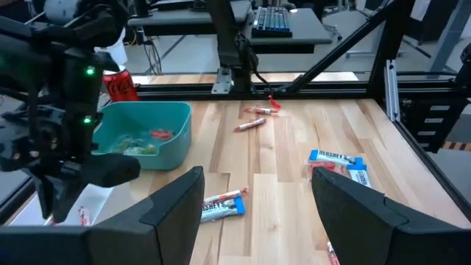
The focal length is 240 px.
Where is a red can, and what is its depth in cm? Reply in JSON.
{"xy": [118, 82], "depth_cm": 57.2}
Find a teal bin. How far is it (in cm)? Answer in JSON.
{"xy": [131, 118], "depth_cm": 54.7}
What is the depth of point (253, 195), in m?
0.405
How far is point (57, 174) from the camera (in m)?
0.275
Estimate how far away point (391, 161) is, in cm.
44.8
